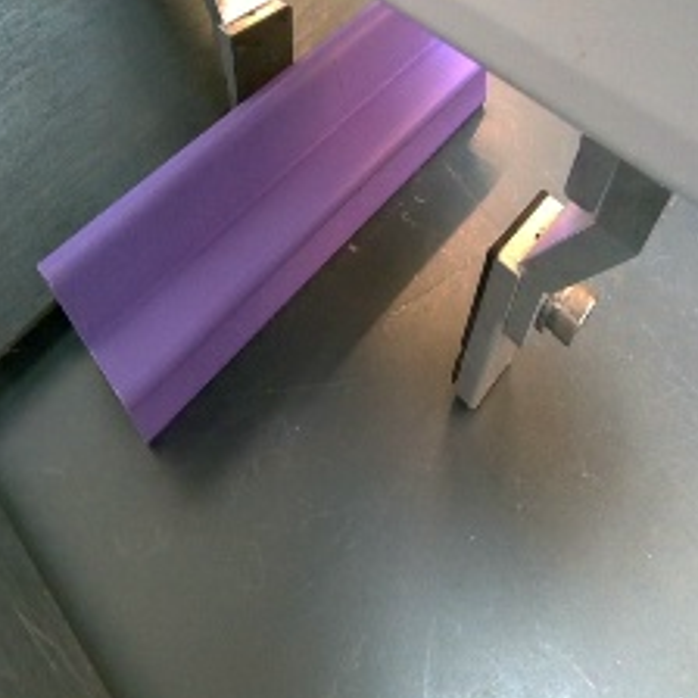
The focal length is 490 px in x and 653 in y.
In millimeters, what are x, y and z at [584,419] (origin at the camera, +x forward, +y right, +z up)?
(131, 62, -14)

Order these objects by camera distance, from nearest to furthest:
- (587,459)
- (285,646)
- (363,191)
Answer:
(285,646) < (587,459) < (363,191)

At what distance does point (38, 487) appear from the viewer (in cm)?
12.0

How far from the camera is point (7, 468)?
122 millimetres

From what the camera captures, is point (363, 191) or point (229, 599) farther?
point (363, 191)

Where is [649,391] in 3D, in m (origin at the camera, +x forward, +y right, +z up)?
(0.135, 0.081, -0.009)

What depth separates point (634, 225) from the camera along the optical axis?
0.291ft

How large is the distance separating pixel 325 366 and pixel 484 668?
6.7 centimetres

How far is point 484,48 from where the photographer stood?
6.9cm

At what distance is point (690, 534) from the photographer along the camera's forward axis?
0.389 feet

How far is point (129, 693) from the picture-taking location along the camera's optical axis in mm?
101

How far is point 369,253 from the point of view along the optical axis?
154 mm

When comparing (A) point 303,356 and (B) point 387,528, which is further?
(A) point 303,356

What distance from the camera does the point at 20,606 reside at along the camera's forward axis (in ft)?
0.313

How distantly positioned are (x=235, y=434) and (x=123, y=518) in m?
0.031

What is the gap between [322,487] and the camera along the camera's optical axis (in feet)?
0.399

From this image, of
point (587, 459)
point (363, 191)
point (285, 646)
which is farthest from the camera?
point (363, 191)

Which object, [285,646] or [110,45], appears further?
[110,45]

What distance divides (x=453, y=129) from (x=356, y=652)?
5.28 inches

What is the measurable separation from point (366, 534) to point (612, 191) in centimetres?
7.5

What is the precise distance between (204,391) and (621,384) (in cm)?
11.4

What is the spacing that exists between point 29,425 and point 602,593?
14.7 cm

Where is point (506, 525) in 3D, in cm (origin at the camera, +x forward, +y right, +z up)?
(11.9, 3.8, -3.2)
